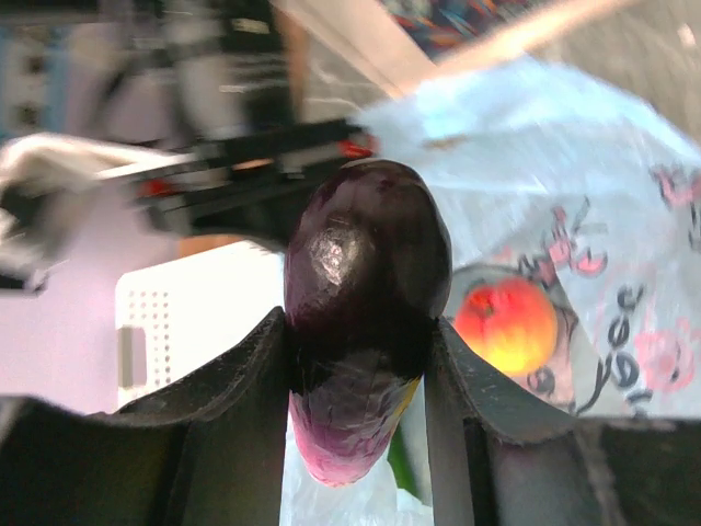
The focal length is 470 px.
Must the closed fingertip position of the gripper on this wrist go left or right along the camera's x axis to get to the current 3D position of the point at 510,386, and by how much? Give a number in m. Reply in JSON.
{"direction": "right", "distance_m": 0.026}

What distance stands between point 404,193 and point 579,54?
0.40 m

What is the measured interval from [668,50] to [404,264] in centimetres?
40.5

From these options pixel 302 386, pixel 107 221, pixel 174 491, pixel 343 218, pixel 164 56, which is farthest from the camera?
pixel 107 221

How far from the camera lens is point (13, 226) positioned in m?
0.17

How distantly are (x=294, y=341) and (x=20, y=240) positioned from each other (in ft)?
0.39

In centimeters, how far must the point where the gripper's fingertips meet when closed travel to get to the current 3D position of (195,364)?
56.1

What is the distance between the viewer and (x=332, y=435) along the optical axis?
0.14 m

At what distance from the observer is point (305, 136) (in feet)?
0.69

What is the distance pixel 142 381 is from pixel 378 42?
1.683 feet

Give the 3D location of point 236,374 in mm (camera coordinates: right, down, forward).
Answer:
(-22, 22, 94)

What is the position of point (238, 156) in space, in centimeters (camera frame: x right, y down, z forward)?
(-4.5, -4.3, 19.4)

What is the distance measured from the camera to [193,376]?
3.71 inches

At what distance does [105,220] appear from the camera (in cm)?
64.4

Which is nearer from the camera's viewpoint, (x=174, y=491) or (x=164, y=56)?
(x=174, y=491)

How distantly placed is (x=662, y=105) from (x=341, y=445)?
0.39 m

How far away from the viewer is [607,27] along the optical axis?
1.329 ft

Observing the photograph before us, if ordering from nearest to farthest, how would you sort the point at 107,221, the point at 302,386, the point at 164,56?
the point at 302,386, the point at 164,56, the point at 107,221

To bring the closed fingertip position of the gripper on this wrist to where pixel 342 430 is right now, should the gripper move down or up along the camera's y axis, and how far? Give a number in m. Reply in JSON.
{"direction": "down", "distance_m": 0.031}

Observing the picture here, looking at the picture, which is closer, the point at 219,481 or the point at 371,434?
the point at 219,481

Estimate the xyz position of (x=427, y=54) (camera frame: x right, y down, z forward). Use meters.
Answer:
(0.073, -0.195, 0.438)

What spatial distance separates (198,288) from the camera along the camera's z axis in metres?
0.67

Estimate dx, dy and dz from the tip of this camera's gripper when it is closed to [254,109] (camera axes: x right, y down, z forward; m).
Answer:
(-0.044, -0.082, 0.051)

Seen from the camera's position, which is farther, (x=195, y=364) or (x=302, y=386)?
(x=195, y=364)

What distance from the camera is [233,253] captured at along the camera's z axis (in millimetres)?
543

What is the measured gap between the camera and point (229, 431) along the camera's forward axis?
0.08 metres

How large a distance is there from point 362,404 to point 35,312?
1.911 feet
